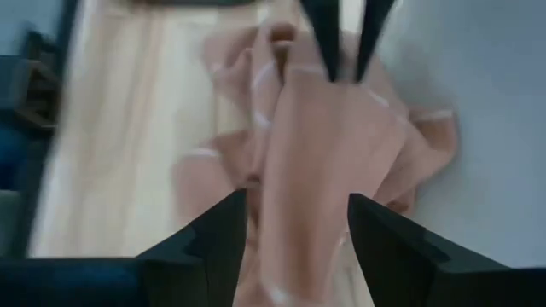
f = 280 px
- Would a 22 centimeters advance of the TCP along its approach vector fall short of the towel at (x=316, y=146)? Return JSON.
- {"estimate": false}
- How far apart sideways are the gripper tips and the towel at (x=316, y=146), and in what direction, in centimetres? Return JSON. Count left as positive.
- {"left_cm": -2.2}
